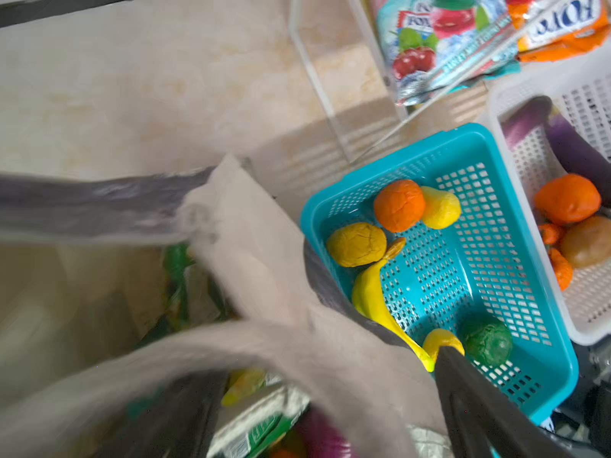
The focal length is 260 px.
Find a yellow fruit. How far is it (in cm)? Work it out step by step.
Position in the image: (358, 242)
Opposite edges: (350, 225), (363, 264)
Apparent size = √((363 − 350)² + (264 − 225)²) = 41 px
True size ≈ 5.2 cm
Distance = focal length × true size / apparent size = 260 × 5.2 / 41 = 33.0 cm
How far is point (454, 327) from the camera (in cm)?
41.0
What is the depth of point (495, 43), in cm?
21.1
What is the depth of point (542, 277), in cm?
32.7
